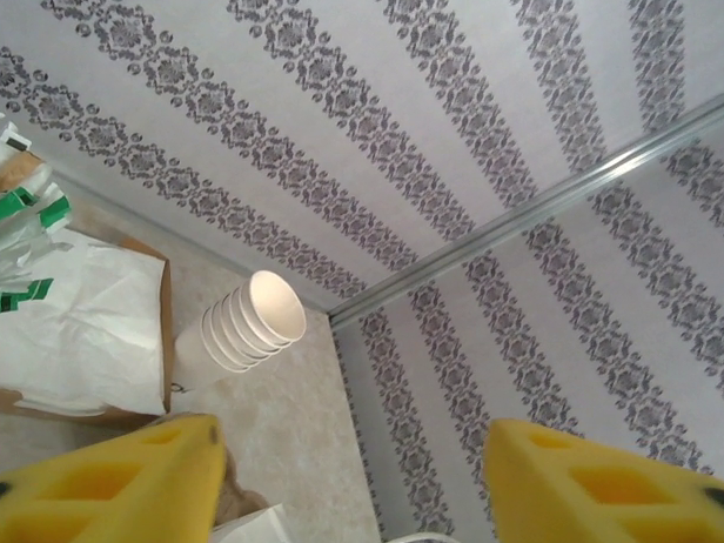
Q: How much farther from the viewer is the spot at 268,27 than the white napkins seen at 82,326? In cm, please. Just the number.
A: 7.1
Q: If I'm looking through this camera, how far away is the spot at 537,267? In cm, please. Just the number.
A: 88.9
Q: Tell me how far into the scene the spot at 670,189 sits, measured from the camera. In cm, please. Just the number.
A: 81.2
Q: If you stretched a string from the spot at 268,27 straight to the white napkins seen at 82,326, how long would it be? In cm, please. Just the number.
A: 38.3
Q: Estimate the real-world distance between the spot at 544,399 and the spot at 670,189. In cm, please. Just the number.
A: 42.6
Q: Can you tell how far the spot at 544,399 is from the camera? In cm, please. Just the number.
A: 80.1
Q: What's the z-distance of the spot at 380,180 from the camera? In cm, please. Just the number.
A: 77.4
